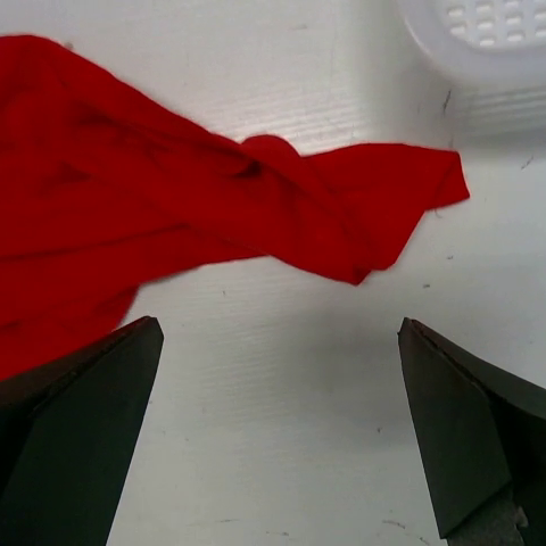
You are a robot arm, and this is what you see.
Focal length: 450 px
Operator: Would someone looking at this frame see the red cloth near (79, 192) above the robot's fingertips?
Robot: Yes.
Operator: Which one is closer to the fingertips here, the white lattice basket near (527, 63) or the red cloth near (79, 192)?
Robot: The red cloth.
